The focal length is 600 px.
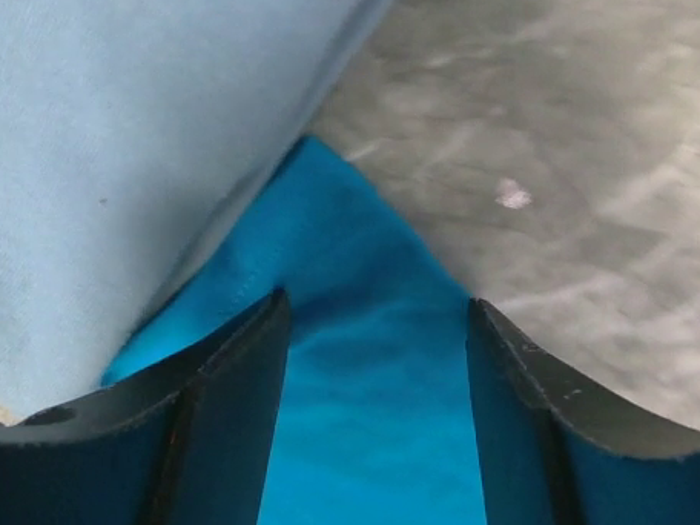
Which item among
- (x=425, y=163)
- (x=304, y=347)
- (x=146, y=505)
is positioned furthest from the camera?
(x=304, y=347)

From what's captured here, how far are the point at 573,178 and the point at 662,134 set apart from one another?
21 mm

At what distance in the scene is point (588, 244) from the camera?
14.2 cm

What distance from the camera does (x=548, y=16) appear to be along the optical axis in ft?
0.381

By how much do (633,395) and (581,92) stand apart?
0.091 meters

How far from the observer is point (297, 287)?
0.149 m

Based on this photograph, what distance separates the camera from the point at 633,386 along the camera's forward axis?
0.164 meters

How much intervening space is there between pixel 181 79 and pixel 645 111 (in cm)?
9.8

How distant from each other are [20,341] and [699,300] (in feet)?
0.509

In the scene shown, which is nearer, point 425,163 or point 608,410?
point 608,410

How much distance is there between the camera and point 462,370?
16.1cm

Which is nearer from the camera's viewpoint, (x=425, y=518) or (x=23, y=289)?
(x=23, y=289)

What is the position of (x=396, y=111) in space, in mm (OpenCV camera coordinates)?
(10, -33, 128)

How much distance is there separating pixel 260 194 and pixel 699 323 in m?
0.118

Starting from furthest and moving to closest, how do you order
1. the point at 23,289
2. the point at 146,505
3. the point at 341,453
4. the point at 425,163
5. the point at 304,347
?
the point at 341,453 > the point at 304,347 > the point at 425,163 > the point at 23,289 > the point at 146,505

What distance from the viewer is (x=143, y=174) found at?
8.7 cm

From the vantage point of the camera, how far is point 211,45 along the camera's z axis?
7.5cm

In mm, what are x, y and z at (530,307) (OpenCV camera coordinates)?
(47, 12, 152)

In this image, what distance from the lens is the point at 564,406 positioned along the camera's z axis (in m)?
0.080

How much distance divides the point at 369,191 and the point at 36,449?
9.6 cm

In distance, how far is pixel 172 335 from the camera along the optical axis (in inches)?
6.17

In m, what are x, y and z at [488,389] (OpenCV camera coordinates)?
(0.025, 0.023, 0.109)

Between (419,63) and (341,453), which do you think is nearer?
(419,63)
